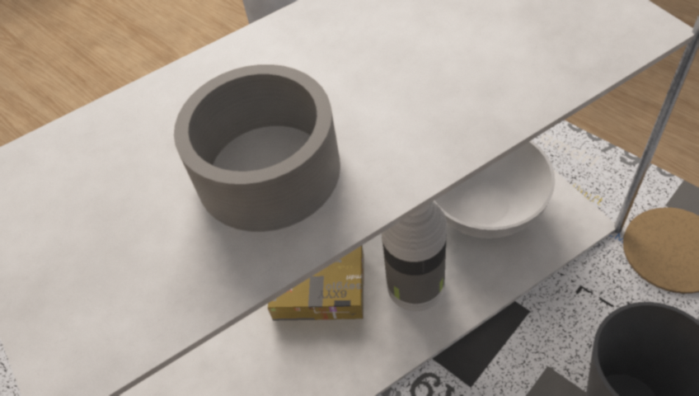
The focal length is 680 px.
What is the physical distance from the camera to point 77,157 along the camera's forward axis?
0.456 meters

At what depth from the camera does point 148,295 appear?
1.274 feet

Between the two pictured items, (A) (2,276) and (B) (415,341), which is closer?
(A) (2,276)

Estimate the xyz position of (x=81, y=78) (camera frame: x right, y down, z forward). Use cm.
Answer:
(-74.9, -33.3, 189.3)

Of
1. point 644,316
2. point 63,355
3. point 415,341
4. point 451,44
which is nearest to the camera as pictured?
point 63,355

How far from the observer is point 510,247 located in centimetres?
66.6

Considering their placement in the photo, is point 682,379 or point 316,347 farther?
point 316,347

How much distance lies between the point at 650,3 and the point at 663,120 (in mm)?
96

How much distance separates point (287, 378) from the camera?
60.9 centimetres

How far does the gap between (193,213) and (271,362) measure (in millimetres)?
246

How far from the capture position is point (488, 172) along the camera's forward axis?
71.0 centimetres

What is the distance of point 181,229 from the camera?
0.413m

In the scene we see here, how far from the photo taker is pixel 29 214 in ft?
1.415

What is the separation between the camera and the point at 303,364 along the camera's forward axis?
615 mm

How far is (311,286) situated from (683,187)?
15.52 inches

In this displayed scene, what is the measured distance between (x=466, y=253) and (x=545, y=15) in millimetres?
256

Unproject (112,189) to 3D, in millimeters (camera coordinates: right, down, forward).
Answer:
(-153, -6, 437)

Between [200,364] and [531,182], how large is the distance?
36.7cm

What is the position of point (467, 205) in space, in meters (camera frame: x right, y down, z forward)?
(0.121, 0.008, 0.694)

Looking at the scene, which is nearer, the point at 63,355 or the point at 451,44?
the point at 63,355

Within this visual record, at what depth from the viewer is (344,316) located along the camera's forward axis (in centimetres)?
63.2

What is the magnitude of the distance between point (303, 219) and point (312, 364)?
248 mm

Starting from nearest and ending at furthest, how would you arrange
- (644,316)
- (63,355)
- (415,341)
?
(63,355) < (644,316) < (415,341)
